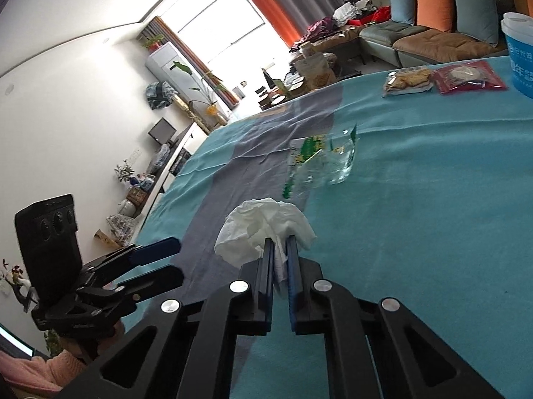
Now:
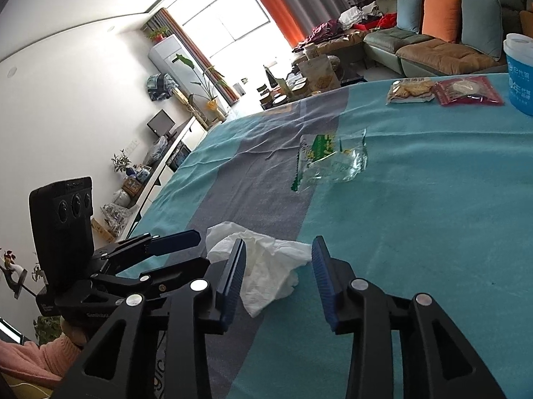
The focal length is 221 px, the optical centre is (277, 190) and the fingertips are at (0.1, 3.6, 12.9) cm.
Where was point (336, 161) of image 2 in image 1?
[328, 161]
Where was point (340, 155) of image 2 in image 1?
[333, 154]
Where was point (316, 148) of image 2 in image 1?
[305, 151]
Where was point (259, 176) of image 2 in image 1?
[253, 182]
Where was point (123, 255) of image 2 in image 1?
[108, 267]
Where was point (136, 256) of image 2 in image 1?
[121, 267]
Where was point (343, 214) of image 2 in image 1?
[339, 219]
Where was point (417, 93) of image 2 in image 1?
[414, 83]
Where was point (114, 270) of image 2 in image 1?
[101, 282]
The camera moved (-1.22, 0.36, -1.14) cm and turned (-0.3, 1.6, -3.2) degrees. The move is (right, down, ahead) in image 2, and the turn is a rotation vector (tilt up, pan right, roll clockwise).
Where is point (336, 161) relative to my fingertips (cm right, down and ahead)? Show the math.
In image 1: (328, 161)
Lens distortion: small
Corrected for the turn = (328, 161) rotated by (0.3, -1.6, 3.2) degrees = (323, 163)
Disparity in x = 323 - 336 = -13 px
Pixels from centre = 323 - 277 = 46 px
Depth = (focal length * move right - pixels from centre * move ahead) / disparity = (221 * (-1.22) - 46 * (-1.14)) / (-13) = (-269.62 - (-52.44)) / (-13) = -217.18 / (-13) = 16.7 cm
Right of the camera = (x - centre x) * depth / focal length = (336 - 277) * 16.7 / 221 = 4.5 cm
Down from the camera = (y - centre y) * depth / focal length = (161 - 190) * 16.7 / 221 = -2.2 cm
Offset = (right, down, depth) - fingertips = (4.5, -2.2, 16.7) - (0.1, 3.6, 12.9) = (4.4, -5.8, 3.8) cm
Between the fingers? no
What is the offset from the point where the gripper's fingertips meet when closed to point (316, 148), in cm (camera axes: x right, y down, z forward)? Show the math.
In image 1: (305, 151)
Lens distortion: small
Corrected for the turn = (305, 151) rotated by (0.3, -1.6, 3.2) degrees = (301, 151)
Disparity in x = 301 - 316 = -15 px
Pixels from centre = 301 - 277 = 24 px
Depth = (focal length * move right - pixels from centre * move ahead) / disparity = (221 * (-1.22) - 24 * (-1.14)) / (-15) = (-269.62 - (-27.36)) / (-15) = -242.26 / (-15) = 16.2 cm
Right of the camera = (x - centre x) * depth / focal length = (316 - 277) * 16.2 / 221 = 2.9 cm
Down from the camera = (y - centre y) * depth / focal length = (148 - 190) * 16.2 / 221 = -3.1 cm
Offset = (right, down, depth) - fingertips = (2.9, -3.1, 16.2) - (0.1, 3.6, 12.9) = (2.8, -6.7, 3.3) cm
Between the fingers? no
